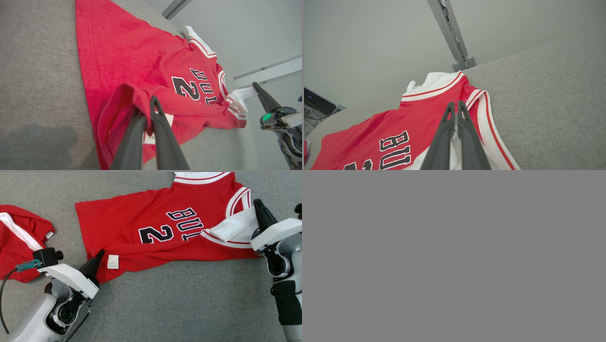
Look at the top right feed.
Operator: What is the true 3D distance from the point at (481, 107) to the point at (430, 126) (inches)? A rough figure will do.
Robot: 3 in
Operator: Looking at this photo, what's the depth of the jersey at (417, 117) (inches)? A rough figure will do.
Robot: 8 in
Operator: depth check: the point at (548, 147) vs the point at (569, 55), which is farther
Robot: The point at (569, 55)
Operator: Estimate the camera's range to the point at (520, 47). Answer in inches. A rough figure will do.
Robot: 18 in
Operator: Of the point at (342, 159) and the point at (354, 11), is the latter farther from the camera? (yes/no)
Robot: Yes
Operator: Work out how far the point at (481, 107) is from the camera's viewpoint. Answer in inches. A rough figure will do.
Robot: 7 in
